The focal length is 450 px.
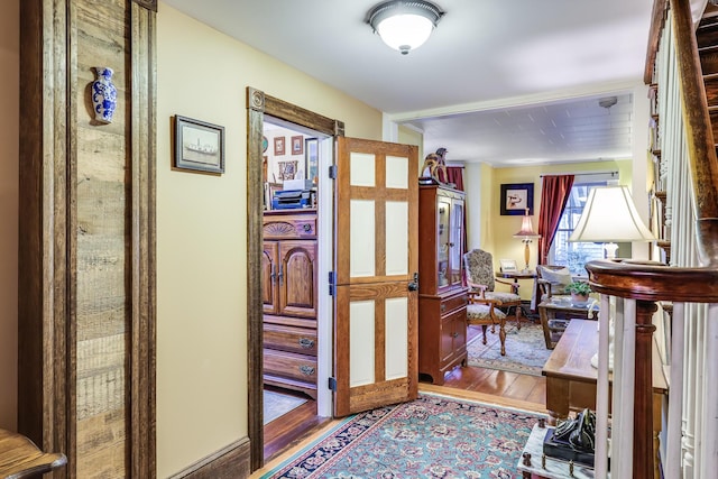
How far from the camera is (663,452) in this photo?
5.80 ft

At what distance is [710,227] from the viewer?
2.95 feet

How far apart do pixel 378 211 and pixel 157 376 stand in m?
1.88

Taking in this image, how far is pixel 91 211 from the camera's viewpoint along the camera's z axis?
1777 mm

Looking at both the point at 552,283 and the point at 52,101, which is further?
the point at 552,283

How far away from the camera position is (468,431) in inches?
116

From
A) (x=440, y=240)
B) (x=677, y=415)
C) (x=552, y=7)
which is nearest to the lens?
(x=677, y=415)

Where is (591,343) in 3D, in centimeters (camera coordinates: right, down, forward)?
(126, 57, 242)

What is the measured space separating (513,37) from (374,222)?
152cm

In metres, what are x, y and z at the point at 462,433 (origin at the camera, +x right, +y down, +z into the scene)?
(0.68, 1.26, 2.91)

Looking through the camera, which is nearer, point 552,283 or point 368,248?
point 368,248

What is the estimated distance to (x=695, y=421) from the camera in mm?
1035

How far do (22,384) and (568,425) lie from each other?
6.70 ft

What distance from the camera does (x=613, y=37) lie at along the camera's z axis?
2395 millimetres

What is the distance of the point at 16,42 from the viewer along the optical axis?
1620 millimetres

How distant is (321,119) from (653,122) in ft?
6.89

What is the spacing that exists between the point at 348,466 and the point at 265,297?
68.3 inches

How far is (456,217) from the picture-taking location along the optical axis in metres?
4.36

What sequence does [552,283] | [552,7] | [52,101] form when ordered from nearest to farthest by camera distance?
[52,101], [552,7], [552,283]

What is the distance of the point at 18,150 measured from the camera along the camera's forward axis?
1.63m

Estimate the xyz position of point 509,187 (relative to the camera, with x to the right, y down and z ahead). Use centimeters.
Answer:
(252, -86, 747)

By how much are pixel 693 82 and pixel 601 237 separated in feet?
3.01

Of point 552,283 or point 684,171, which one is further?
point 552,283
